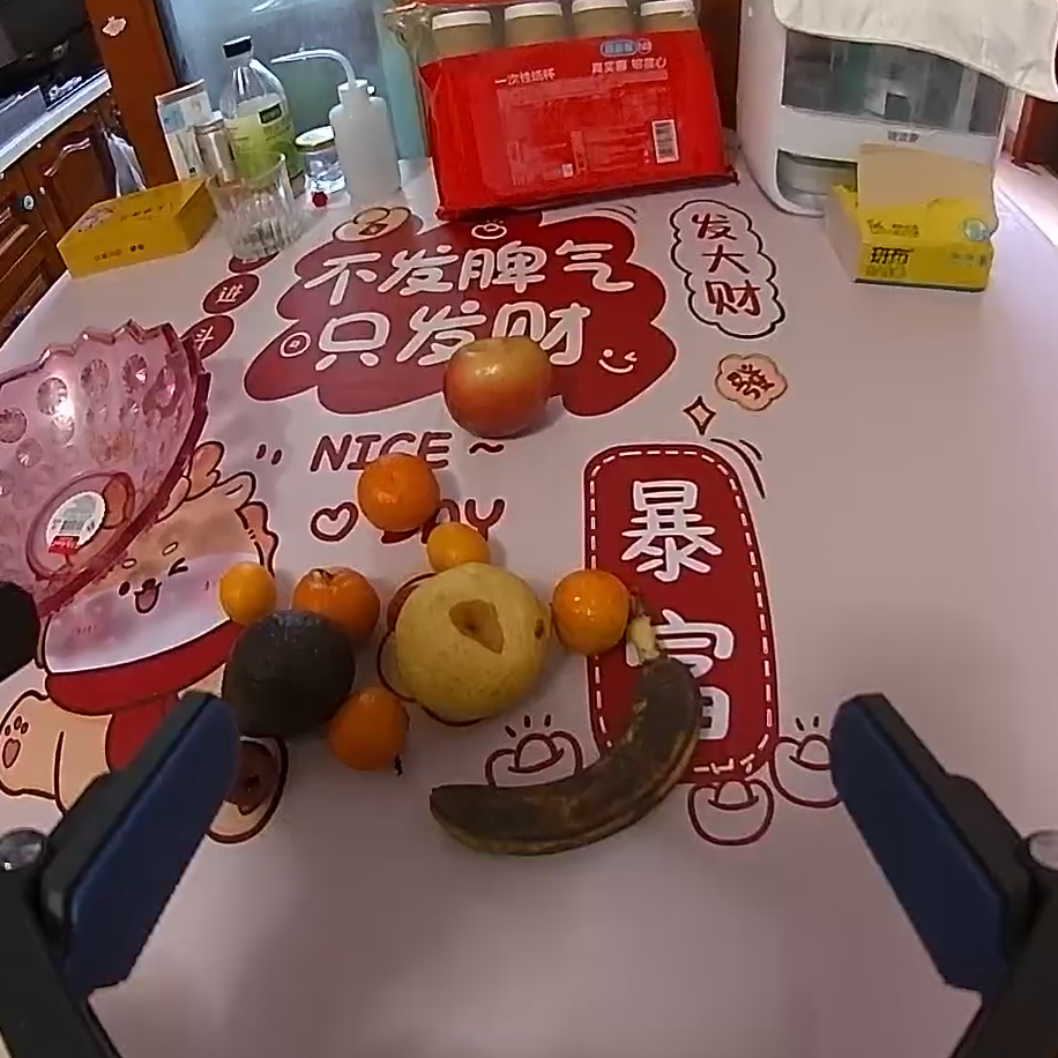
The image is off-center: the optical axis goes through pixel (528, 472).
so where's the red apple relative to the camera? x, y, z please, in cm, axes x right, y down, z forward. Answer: (-2.3, -6.1, 41.0)
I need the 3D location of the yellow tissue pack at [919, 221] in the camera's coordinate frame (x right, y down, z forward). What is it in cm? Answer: (32.4, -22.9, 50.0)
